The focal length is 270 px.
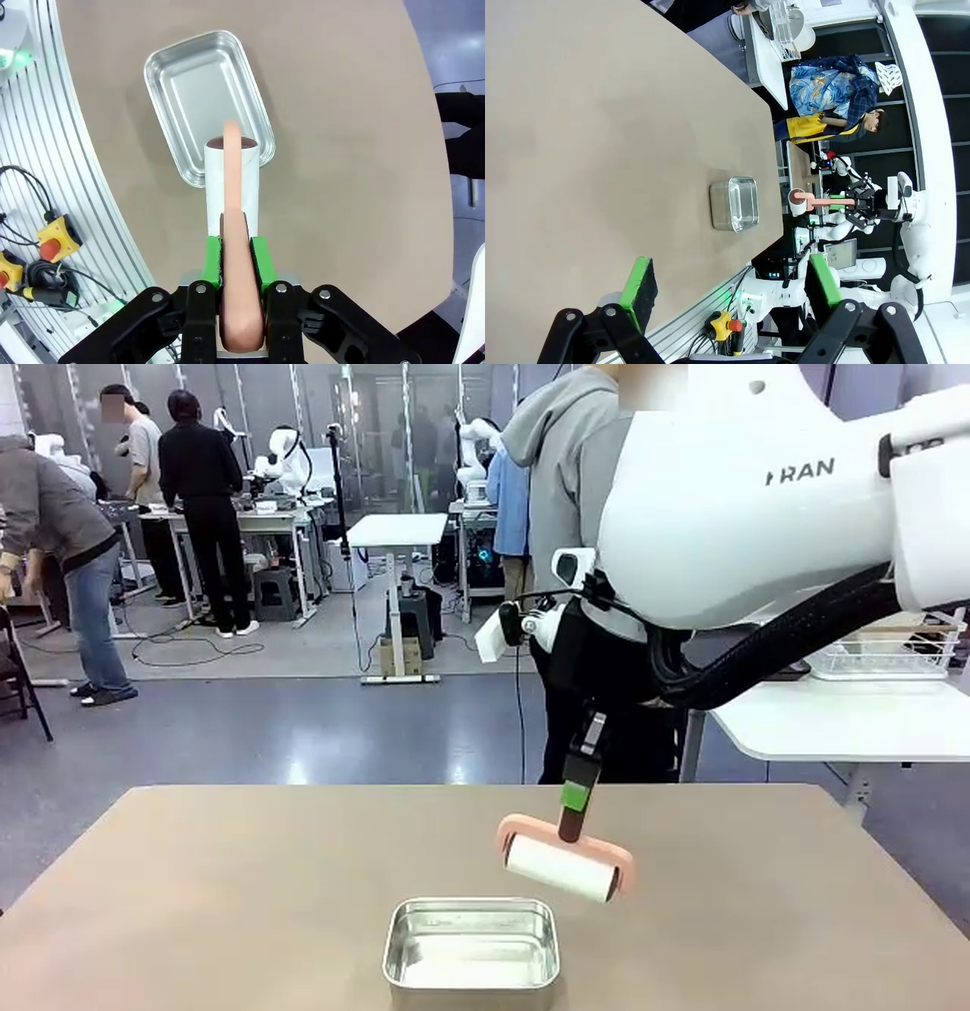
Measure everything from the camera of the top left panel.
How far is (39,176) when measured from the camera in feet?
1.628

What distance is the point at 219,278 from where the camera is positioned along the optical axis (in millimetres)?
115

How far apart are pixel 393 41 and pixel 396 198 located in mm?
283

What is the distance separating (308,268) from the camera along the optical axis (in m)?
0.444

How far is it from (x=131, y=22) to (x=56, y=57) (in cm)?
26.4

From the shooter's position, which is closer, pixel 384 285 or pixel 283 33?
pixel 283 33

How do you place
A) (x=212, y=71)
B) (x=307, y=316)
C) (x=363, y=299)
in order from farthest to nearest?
1. (x=363, y=299)
2. (x=212, y=71)
3. (x=307, y=316)

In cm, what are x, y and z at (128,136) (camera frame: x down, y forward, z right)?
(-7.4, 37.1, -16.8)

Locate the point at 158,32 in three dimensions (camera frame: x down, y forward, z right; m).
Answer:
(-0.228, 0.347, -0.124)

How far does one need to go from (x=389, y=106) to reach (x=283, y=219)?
26.3 cm

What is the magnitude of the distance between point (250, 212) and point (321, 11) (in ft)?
1.179

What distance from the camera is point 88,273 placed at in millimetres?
552

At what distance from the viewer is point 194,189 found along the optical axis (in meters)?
0.396

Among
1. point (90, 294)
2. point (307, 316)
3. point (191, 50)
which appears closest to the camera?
point (307, 316)

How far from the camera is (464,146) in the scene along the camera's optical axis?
2.932 ft

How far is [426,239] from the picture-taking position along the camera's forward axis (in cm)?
47.0

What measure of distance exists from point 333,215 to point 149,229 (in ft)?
0.961

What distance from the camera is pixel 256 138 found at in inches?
14.86

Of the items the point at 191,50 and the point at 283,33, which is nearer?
the point at 191,50

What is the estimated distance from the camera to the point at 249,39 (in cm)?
36.5

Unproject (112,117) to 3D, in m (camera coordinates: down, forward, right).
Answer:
(-0.101, 0.363, -0.192)

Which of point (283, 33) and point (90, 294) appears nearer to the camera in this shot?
point (283, 33)

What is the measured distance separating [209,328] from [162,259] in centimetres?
35.6
